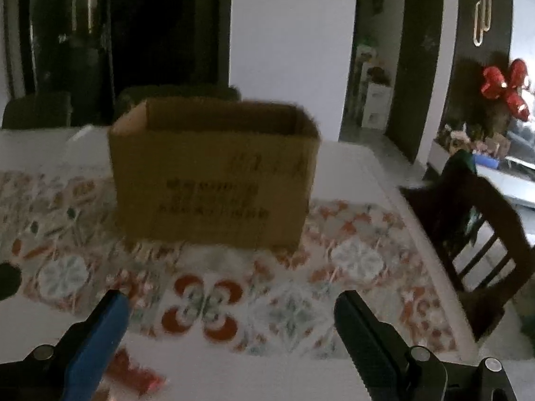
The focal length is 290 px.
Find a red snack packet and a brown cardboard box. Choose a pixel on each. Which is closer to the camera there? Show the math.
Red snack packet: at (123, 369), depth: about 20.4 cm
Brown cardboard box: at (202, 171), depth: about 30.3 cm
Depths: 20.4 < 30.3
Closer to the camera: red snack packet
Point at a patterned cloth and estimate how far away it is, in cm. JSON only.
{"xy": [252, 301], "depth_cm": 29.5}
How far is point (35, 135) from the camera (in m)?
0.74
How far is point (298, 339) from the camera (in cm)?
25.5
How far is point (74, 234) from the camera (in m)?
0.37
